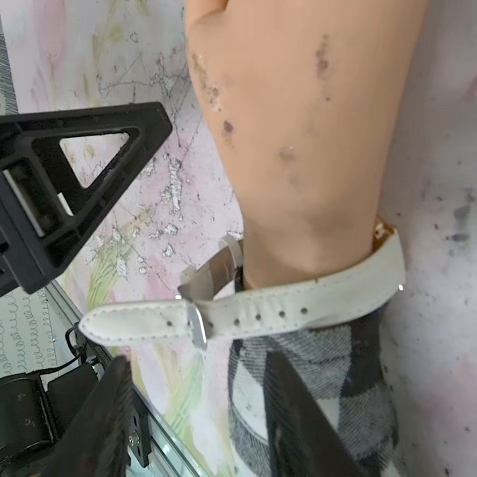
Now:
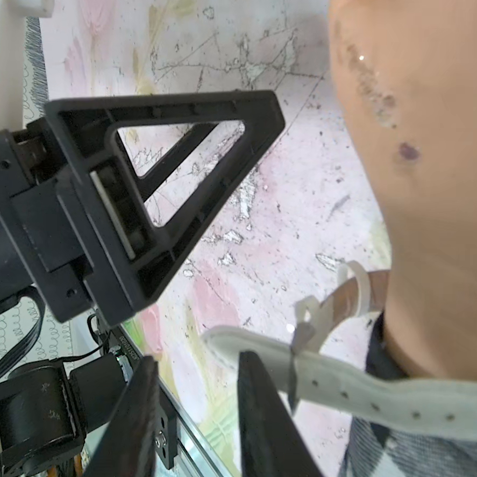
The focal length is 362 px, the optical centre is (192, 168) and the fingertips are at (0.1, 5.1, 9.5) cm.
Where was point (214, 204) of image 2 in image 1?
[114, 193]
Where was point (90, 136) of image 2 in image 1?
[5, 144]
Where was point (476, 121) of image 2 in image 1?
[257, 102]
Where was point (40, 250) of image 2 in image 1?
out of view
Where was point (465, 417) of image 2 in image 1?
[267, 314]
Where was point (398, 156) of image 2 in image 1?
[223, 131]
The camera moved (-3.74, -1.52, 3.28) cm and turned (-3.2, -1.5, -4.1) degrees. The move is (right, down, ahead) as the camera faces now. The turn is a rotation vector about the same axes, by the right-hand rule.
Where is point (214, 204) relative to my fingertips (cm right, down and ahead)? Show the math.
Match in image 1: (114, 193)
Lens distortion: small
Without the rotation = (114, 193) rotated by (3.2, 1.5, 4.1) degrees = (123, 167)
Disparity in x = 123 − 214 = -91 px
Pixels from centre = 123 − 192 = -69 px
Depth = (focal length × move right − pixels from centre × move ahead) ÷ disparity = (362 × (-3.74) − (-69) × 3.28) ÷ (-91) = (-1353.88 − (-226.32)) ÷ (-91) = -1127.56 ÷ (-91) = 12.4 cm
Right of the camera = (x − centre x) × depth ÷ focal length = (214 − 192) × 12.4 ÷ 362 = 0.8 cm
Down from the camera = (y − centre y) × depth ÷ focal length = (204 − 168) × 12.4 ÷ 362 = 1.2 cm
Offset = (right, down, depth) − fingertips = (0.8, 1.2, 12.4) − (0.1, 5.1, 9.5) = (0.7, -3.9, 2.9) cm
Between the fingers? no
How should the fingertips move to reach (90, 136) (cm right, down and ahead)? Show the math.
Match in image 1: (5, 144)
Lens distortion: small
Without the rotation = (5, 144) rotated by (3.2, 1.5, 4.1) degrees = (19, 111)
Disparity in x = 19 − 90 = -71 px
Pixels from centre = 19 − 192 = -173 px
Depth = (focal length × move right − pixels from centre × move ahead) ÷ disparity = (362 × (-3.74) − (-173) × 3.28) ÷ (-71) = (-1353.88 − (-567.44)) ÷ (-71) = -786.44 ÷ (-71) = 11.1 cm
Right of the camera = (x − centre x) × depth ÷ focal length = (90 − 192) × 11.1 ÷ 362 = -3.1 cm
Down from the camera = (y − centre y) × depth ÷ focal length = (136 − 168) × 11.1 ÷ 362 = -1.0 cm
Offset = (right, down, depth) − fingertips = (-3.1, -1.0, 11.1) − (0.1, 5.1, 9.5) = (-3.2, -6.1, 1.6) cm
Between the fingers? no
